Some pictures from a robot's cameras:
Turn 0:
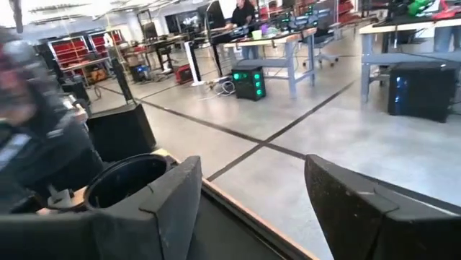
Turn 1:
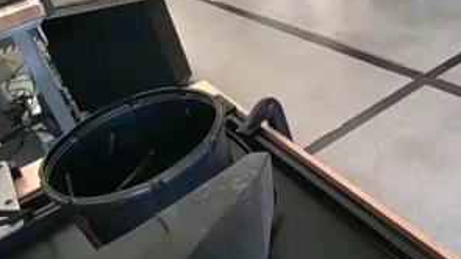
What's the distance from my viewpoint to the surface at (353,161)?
That's 1.91m.
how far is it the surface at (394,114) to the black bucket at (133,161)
The distance is about 1.69m.
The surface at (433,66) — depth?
2.33m or so.
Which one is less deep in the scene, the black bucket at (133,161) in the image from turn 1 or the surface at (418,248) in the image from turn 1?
That's the surface at (418,248) in the image from turn 1.
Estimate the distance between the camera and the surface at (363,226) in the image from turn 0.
0.07m.
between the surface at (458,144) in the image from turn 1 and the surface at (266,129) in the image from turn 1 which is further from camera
Farther: the surface at (458,144) in the image from turn 1
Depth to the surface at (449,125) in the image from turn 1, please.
About 1.91m from the camera.
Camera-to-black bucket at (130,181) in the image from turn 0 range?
Estimated at 0.56m.
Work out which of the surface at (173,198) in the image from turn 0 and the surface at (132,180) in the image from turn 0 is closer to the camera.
Closer: the surface at (173,198) in the image from turn 0
